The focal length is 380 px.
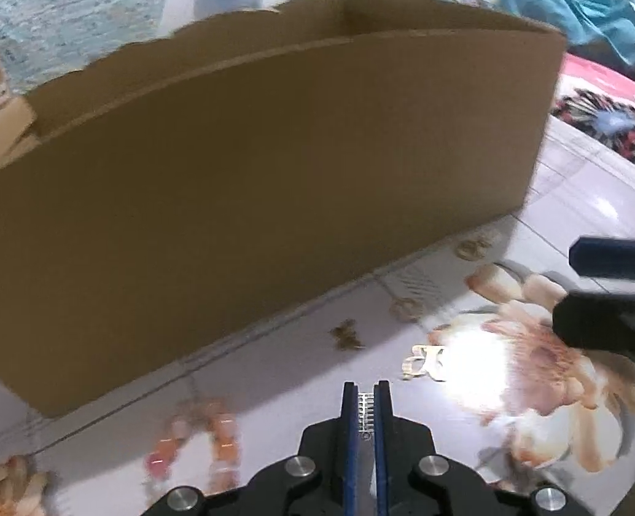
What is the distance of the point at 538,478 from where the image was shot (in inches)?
4.05

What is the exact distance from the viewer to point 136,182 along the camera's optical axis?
0.334 feet

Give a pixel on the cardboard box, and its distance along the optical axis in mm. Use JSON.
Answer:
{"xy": [241, 206], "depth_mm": 126}

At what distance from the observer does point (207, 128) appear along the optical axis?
0.333ft

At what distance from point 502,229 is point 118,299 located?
0.198 m

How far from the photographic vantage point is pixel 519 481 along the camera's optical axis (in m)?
0.104

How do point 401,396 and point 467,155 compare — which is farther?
point 467,155

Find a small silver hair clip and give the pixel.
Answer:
(366, 411)

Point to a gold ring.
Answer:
(406, 308)

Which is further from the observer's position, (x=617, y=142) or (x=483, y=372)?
(x=617, y=142)

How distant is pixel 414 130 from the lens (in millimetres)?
136

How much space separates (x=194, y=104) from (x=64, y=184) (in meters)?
0.044

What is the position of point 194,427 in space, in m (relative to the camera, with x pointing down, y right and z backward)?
(0.067, -0.052, -0.137)

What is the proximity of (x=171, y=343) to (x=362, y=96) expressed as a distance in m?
0.123

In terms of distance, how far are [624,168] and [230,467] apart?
329 millimetres

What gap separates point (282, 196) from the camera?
0.131m

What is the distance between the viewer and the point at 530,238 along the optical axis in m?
0.194

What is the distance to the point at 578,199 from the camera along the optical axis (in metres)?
0.209

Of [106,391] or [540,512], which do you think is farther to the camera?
[106,391]

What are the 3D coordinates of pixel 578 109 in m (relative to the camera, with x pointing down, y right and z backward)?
(-0.157, 0.248, -0.285)
